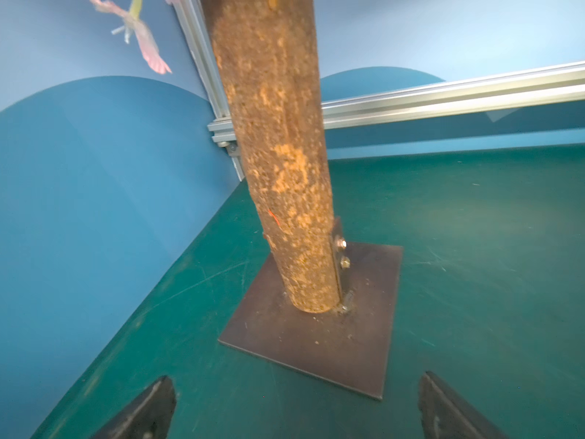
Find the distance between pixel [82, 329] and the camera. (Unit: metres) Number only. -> 0.258
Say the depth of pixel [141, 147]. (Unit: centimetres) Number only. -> 34.0
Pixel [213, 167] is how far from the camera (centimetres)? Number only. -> 45.9
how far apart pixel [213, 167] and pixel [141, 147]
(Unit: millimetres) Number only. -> 133
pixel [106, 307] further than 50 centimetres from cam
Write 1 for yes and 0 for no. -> 0
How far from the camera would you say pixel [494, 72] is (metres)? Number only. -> 0.322
